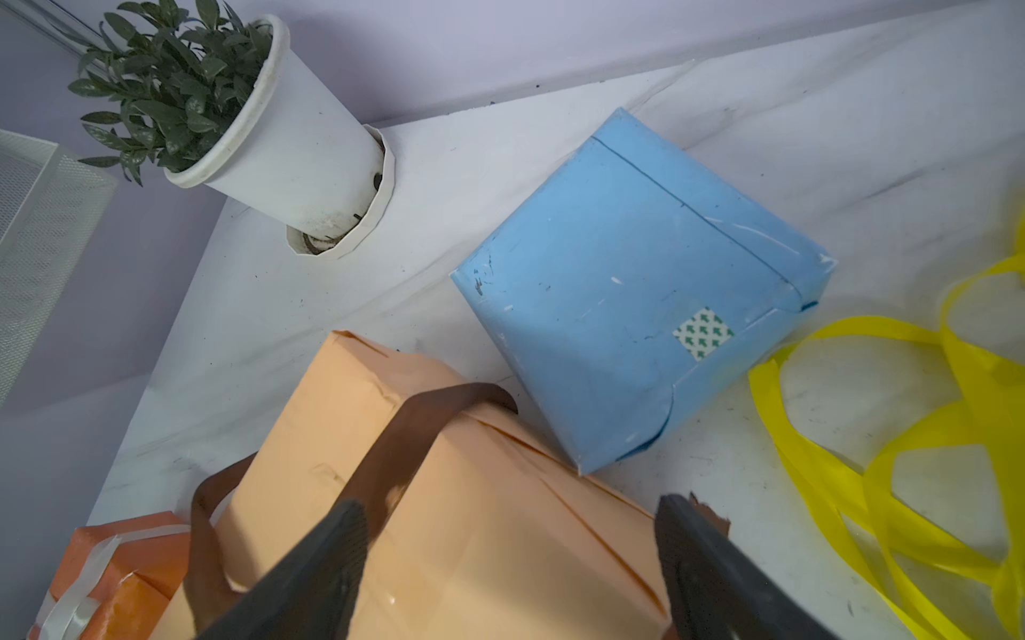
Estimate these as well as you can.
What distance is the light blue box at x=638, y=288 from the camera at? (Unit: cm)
Roughly 17.1 centimeters from the viewpoint.
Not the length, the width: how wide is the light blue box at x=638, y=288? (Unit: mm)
roughly 132 millimeters
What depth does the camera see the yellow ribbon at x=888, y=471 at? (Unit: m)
Maybe 0.169 meters.
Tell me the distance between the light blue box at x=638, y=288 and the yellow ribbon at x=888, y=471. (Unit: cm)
My estimate is 14.2 centimeters.
